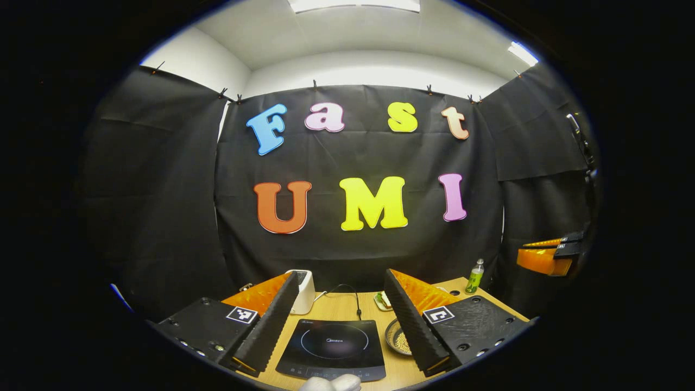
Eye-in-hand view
Prompt: Of the two, the point at (349, 70) and the point at (485, 190), which one is farther back?
Response: point at (349, 70)

Prompt: Estimate, in the real 3D scene, the distance from the point at (282, 270) to the point at (307, 184). (in inches) Digits only.
Response: 20.8

Prompt: Depth of the point at (282, 270) from the viewer in inches? Digits only.
Response: 31.3

Prompt: Tell me if the point at (343, 252) is beyond 70 inches from the camera.
Response: no

Prompt: How far would I have to move to get from the point at (349, 70) to the point at (343, 252) in a straight line in inches? Digits only.
Response: 55.0

Prompt: Distance of the point at (250, 131) from the lens in inches? Digits only.
Response: 33.3

